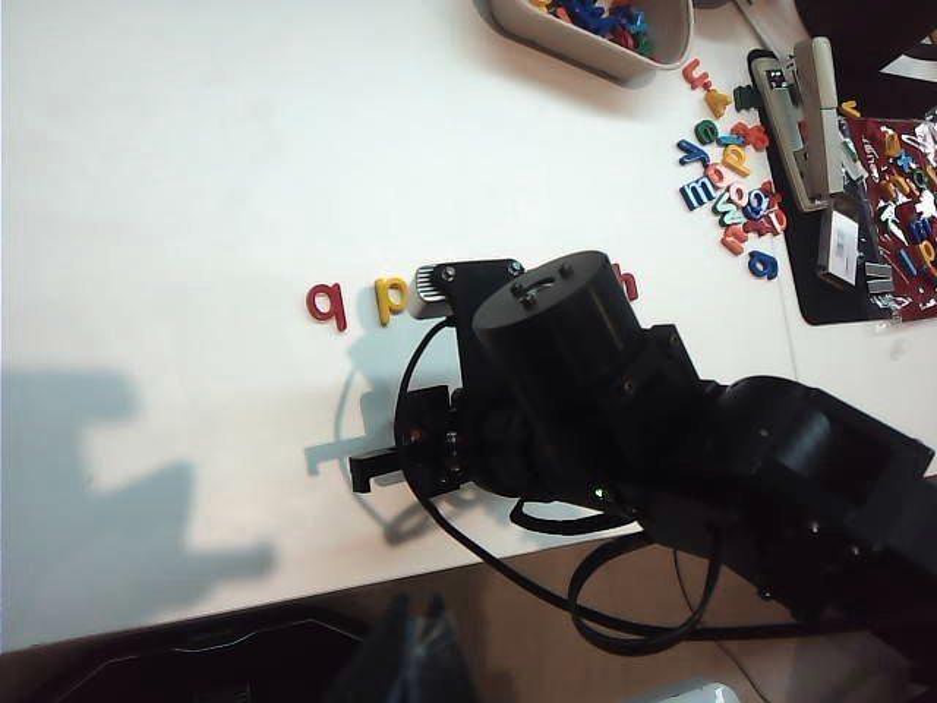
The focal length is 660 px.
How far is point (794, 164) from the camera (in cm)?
65.5
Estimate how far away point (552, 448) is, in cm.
27.5
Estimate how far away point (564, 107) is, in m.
0.559
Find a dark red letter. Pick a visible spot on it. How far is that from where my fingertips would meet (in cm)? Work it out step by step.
Where the fingertips would meet: pixel (416, 620), depth ≈ 9.5 cm
Dark red letter: pixel (327, 303), depth ≈ 44.2 cm
Forward = object depth - fingertip depth = 44.2 - 9.5 = 34.7 cm
Right of the fingertips ≈ -9.3 cm
Down from the fingertips ≈ -7.1 cm
Total distance = √(forward² + right² + down²) = √(34.7² + (-9.3)² + (-7.1)²) = 36.6 cm
